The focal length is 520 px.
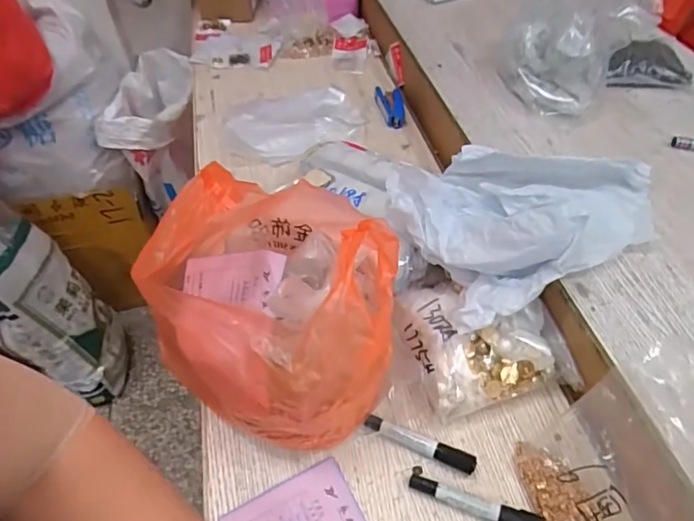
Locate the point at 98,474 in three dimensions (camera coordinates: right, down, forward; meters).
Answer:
(-0.166, 0.144, 0.347)

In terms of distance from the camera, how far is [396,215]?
2.122ft

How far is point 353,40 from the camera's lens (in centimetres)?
122.8

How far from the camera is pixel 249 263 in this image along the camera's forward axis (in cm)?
57.4

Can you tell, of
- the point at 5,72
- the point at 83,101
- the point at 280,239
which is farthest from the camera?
the point at 83,101

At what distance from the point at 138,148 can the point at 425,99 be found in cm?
67.5

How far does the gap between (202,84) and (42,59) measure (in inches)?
12.65

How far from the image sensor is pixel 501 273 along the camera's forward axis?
1.962ft

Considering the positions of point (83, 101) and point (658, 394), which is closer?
point (658, 394)

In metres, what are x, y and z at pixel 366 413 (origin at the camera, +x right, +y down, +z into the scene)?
(0.022, 0.172, 0.583)

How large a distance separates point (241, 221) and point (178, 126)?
708 millimetres

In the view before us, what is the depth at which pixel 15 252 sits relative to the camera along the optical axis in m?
1.186

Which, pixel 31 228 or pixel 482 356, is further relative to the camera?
pixel 31 228

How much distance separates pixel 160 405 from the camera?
1439 millimetres

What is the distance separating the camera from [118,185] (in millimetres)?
1321

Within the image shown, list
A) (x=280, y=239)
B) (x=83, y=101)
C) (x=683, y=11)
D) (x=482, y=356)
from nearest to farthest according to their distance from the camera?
(x=482, y=356)
(x=280, y=239)
(x=83, y=101)
(x=683, y=11)

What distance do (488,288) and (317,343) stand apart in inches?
8.82

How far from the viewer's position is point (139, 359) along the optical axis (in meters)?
1.523

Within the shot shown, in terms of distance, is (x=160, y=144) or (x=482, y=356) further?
(x=160, y=144)

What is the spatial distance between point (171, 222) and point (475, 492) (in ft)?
1.371

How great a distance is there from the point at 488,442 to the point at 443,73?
69.6cm

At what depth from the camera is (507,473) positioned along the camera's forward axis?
0.560 m

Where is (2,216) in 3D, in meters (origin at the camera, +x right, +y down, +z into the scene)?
(-0.805, -0.102, 1.210)
